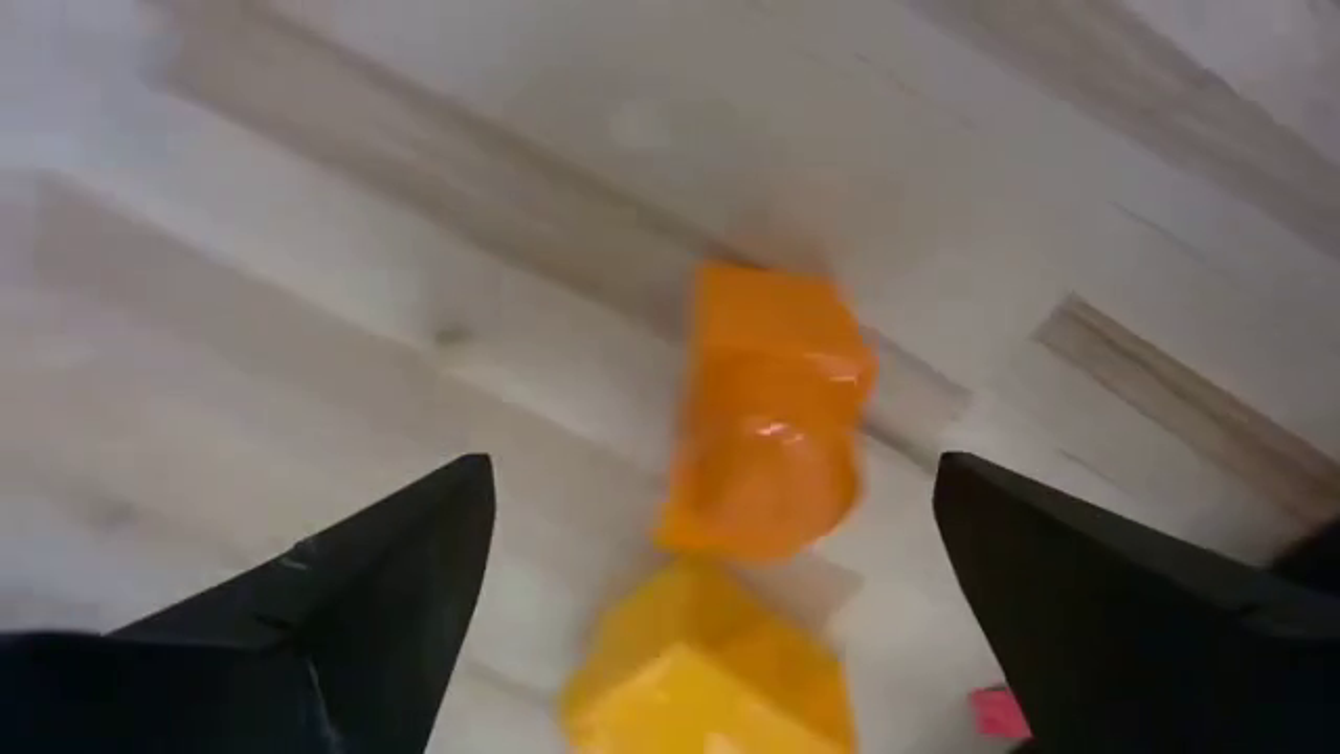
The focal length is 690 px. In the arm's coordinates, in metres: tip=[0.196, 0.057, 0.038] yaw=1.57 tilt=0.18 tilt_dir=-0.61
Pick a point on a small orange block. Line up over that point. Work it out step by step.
Small orange block: pixel (765, 428)
Where the gripper would land: (732, 487)
Error right in the image ~ 0.005 m
Error up in the image ~ 0.010 m
Image right, in the arm's axes = (cos(yaw), sin(yaw)) = (cos(1.57), sin(1.57)) = (0.001, 1.000)
Image up, in the arm's axes = (-sin(yaw), cos(yaw)) = (-1.000, 0.001)
Move = error right * image right + error up * image up = 0.005 * (0.001, 1.000) + 0.010 * (-1.000, 0.001) = (-0.010, 0.005) m
Goal = tip + move = (0.196, 0.057) + (-0.010, 0.005) = (0.186, 0.062) m
Distance to move = sqrt((-0.010)**2 + 0.005**2) = 0.011 m
Already lined up (within 0.02 m)? 0.011 < 0.02, so yes
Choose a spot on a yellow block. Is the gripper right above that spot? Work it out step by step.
Yellow block: pixel (702, 681)
Where the gripper would land: (732, 487)
Error right in the image ~ -0.003 m
Error up in the image ~ -0.073 m
Image right, in the arm's axes = (cos(yaw), sin(yaw)) = (cos(1.57), sin(1.57)) = (0.001, 1.000)
Image up, in the arm's axes = (-sin(yaw), cos(yaw)) = (-1.000, 0.001)
Move = error right * image right + error up * image up = -0.003 * (0.001, 1.000) + (-0.073) * (-1.000, 0.001) = (0.073, -0.003) m
Goal = tip + move = (0.196, 0.057) + (0.073, -0.003) = (0.269, 0.054) m
Distance to move = sqrt(0.073**2 + (-0.003)**2) = 0.073 m
Lined up (within 0.02 m)? 0.073 >= 0.02, so no
